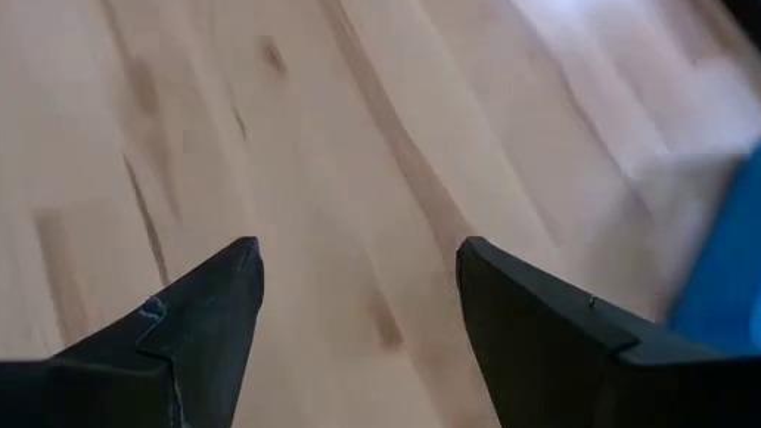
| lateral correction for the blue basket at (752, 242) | Right. |
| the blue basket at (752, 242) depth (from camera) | 198 millimeters. |
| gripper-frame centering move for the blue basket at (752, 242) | 169 millimeters to the right, 39 millimeters down. |
